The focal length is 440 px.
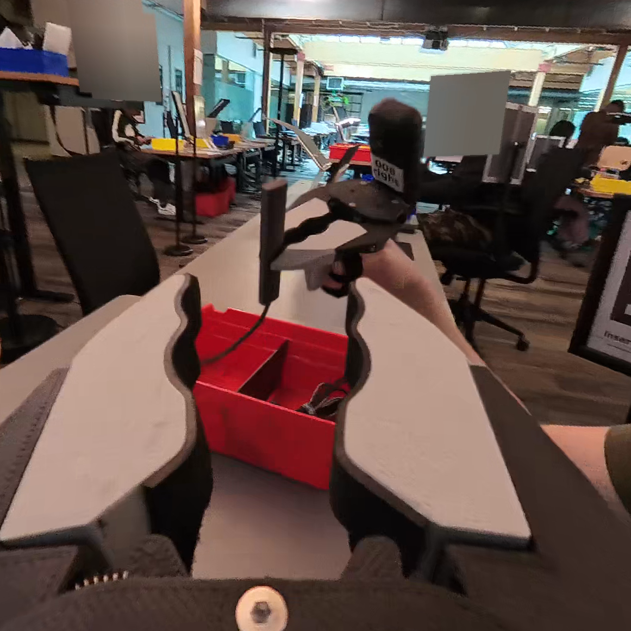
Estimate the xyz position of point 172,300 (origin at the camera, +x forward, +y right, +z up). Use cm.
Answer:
(11.0, -3.8, 0.4)

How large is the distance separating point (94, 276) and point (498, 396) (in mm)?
1142

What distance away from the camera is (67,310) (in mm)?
2420

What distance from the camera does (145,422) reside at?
76 millimetres

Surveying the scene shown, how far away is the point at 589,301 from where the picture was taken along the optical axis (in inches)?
34.38

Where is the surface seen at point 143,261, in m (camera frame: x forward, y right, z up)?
(1.328, -0.549, 0.169)

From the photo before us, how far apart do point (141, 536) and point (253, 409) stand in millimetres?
426

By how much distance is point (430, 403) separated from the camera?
8.5cm

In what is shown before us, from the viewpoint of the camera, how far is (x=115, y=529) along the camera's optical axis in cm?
6.2

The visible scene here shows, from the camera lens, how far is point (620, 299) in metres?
0.83

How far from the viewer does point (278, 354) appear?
2.123ft

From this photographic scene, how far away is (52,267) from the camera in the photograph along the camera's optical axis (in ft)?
9.89

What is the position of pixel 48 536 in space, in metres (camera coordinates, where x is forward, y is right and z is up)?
(0.059, -0.038, -0.031)

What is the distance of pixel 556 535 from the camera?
65mm
